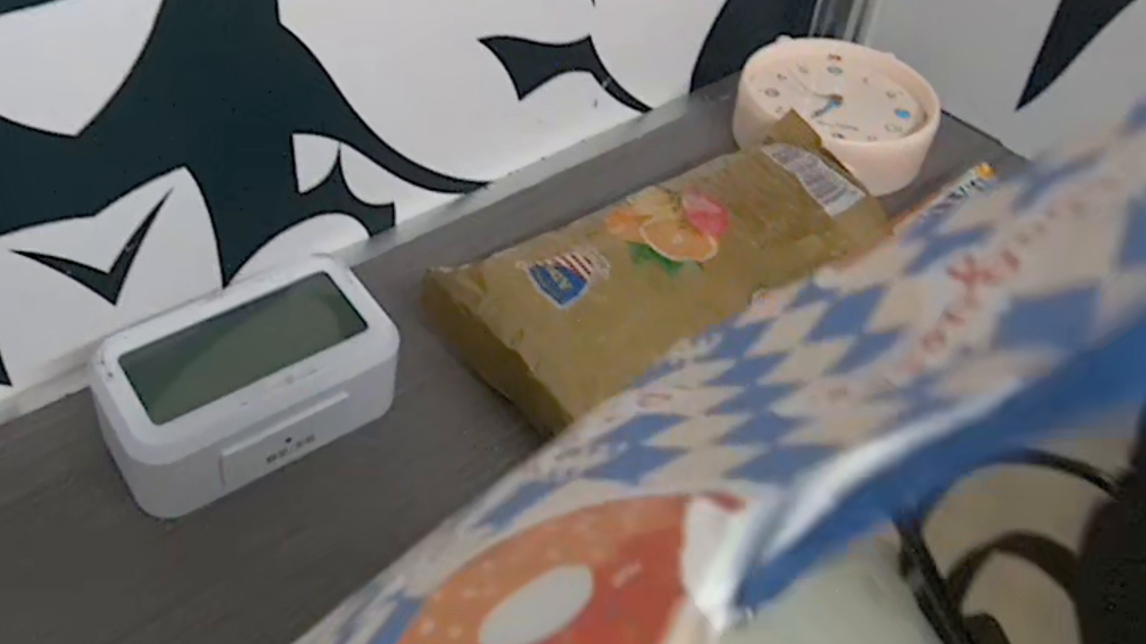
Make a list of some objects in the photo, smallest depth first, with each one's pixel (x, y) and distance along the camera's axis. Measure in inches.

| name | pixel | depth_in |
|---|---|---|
| white digital clock | [196, 403] | 18.8 |
| brown snack package | [560, 322] | 19.8 |

